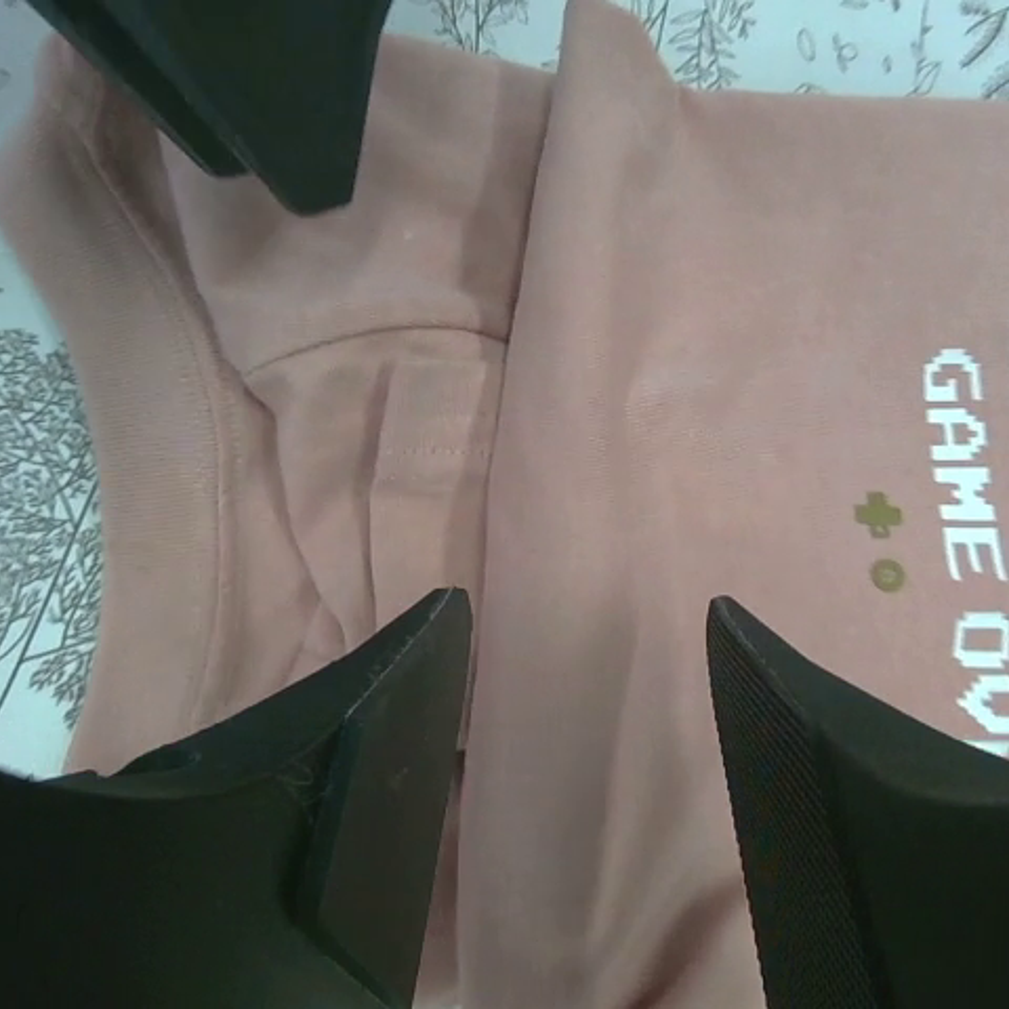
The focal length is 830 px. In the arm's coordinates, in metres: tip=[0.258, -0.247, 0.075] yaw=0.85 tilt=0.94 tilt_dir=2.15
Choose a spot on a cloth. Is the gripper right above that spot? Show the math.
Cloth: pixel (635, 347)
Spot straight below the gripper: (561, 605)
Offset right in the image ~ 0.018 m
Offset up in the image ~ 0.053 m
Image right, in the arm's axes = (cos(yaw), sin(yaw)) = (cos(0.85), sin(0.85)) = (0.660, 0.751)
Image up, in the arm's axes = (-sin(yaw), cos(yaw)) = (-0.751, 0.660)
Move = offset right * image right + offset up * image up = 0.018 * (0.660, 0.751) + 0.053 * (-0.751, 0.660) = (-0.028, 0.048) m
Target = tip + move = (0.258, -0.247) + (-0.028, 0.048) = (0.230, -0.199) m
Distance to move = sqrt((-0.028)**2 + 0.048**2) = 0.056 m
Lined up (within 0.02 m)? 0.056 >= 0.02, so no
